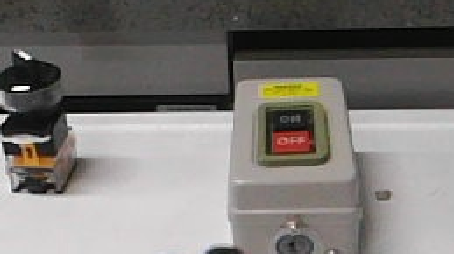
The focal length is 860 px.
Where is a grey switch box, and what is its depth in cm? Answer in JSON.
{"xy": [295, 212], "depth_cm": 38.0}
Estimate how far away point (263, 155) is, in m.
0.392
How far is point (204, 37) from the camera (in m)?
0.522
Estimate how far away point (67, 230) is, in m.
0.438
